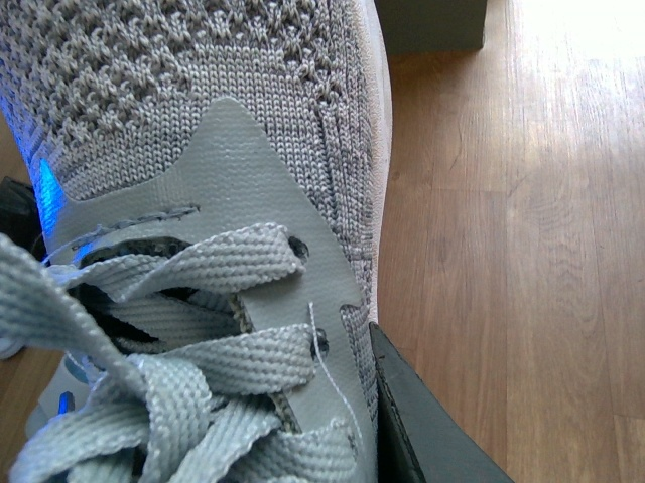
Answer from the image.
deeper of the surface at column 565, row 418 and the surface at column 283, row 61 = the surface at column 565, row 418
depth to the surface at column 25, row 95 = 81 mm
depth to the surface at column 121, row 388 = 62 mm
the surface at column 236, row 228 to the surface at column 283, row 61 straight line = 34 mm
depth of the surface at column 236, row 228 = 71 mm
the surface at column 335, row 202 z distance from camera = 79 mm
